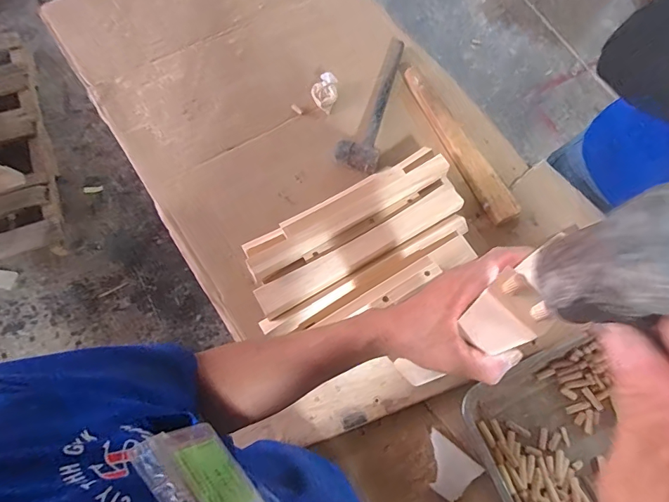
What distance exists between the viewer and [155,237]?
1.573 metres

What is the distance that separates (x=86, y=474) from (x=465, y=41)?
7.154 ft

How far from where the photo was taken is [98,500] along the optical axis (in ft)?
0.731

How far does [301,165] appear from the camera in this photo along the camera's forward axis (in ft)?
2.571

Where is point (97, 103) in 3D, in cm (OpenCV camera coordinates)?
(-43.4, -27.1, 82.0)

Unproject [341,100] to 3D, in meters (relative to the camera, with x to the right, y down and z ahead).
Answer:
(0.015, -0.298, 0.854)

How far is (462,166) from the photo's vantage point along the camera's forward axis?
0.792m

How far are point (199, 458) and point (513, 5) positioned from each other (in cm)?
239.2

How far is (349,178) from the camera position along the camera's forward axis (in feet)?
2.557

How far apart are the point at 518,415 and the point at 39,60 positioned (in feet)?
7.288

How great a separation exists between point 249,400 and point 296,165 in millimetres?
468

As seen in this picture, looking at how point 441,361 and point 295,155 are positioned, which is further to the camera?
point 295,155

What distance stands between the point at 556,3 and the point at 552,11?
4.7cm

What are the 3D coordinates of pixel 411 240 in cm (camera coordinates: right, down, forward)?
(12.8, -1.8, 70.8)

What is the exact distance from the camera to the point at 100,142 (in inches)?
67.75

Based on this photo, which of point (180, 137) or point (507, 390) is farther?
point (180, 137)

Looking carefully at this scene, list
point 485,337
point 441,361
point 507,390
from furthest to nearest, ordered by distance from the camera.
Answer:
1. point 507,390
2. point 441,361
3. point 485,337

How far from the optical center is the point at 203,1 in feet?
3.074

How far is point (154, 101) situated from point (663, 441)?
90.0 centimetres

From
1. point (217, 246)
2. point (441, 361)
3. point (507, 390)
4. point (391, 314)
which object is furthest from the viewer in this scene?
point (217, 246)

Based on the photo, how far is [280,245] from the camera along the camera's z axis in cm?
67.4

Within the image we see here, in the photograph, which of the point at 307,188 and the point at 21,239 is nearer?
the point at 307,188

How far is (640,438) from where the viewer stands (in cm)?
16.4
